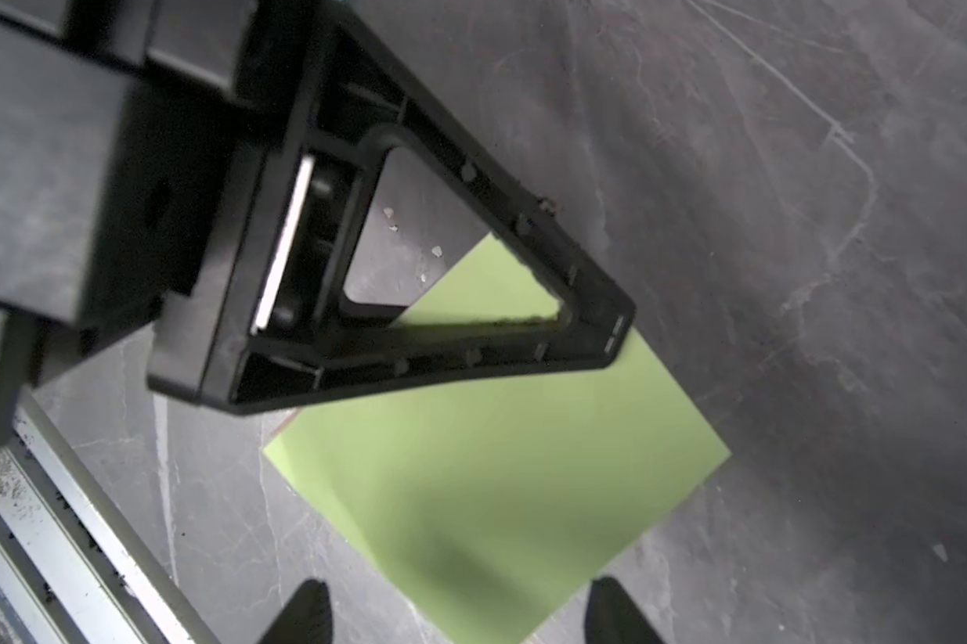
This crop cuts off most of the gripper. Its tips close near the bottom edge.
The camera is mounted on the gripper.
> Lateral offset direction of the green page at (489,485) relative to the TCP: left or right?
right
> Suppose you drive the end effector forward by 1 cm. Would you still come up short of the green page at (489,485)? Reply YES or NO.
YES
